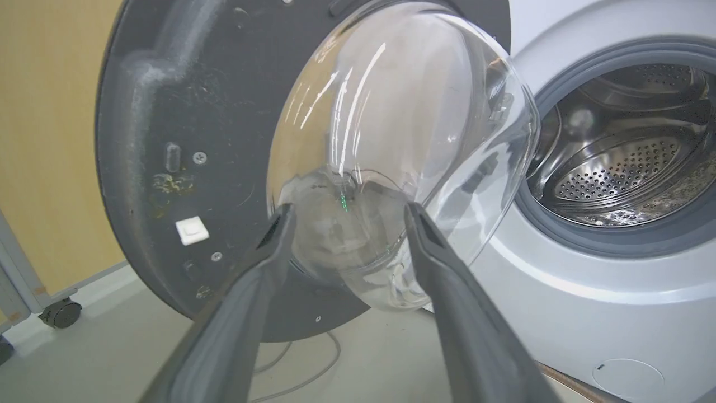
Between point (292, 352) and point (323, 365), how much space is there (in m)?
0.074

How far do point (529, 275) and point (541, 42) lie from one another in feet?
1.326

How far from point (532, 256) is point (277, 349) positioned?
0.568m

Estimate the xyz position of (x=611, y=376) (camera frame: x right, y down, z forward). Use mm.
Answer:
(518, 368, 510)

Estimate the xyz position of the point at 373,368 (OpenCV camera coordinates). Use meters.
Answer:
(0.040, 0.374, 0.580)

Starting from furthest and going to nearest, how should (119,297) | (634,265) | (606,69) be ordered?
(119,297)
(634,265)
(606,69)

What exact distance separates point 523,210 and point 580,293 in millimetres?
185

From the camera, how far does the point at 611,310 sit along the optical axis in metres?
0.462

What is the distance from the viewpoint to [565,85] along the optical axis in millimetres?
394

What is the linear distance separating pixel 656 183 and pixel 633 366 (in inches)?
15.38

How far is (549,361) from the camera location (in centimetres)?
56.5

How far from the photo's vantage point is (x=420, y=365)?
0.590 meters

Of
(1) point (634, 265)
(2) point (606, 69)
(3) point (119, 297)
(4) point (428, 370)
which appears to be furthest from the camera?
(3) point (119, 297)

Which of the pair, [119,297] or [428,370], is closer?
[428,370]

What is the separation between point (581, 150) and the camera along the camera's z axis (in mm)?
705

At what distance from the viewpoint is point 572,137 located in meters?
0.707

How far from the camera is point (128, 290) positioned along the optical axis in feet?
2.427

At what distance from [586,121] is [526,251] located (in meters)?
0.434

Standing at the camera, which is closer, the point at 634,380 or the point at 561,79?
the point at 561,79

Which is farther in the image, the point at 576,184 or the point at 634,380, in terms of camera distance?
the point at 576,184

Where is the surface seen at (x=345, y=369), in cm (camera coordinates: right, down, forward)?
(-1.8, 37.2, 57.4)

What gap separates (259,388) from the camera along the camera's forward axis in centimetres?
52.9

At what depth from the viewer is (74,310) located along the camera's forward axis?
2.150 ft
